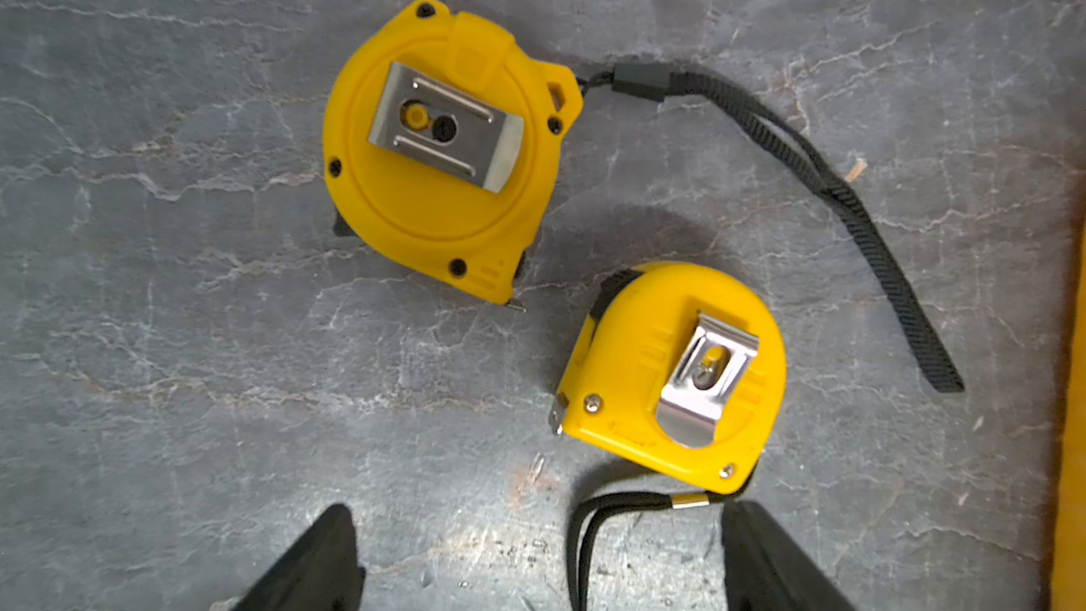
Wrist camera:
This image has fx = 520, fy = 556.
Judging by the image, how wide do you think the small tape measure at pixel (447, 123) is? ~58 mm.
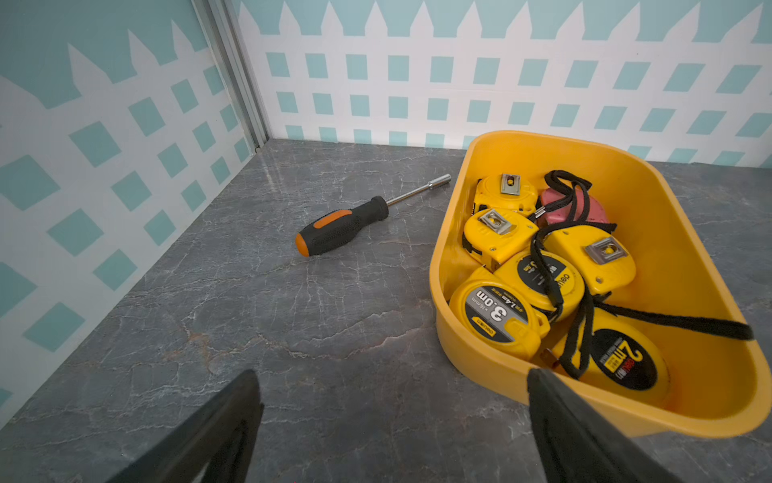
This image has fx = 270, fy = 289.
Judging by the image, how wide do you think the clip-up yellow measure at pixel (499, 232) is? ~50 mm.
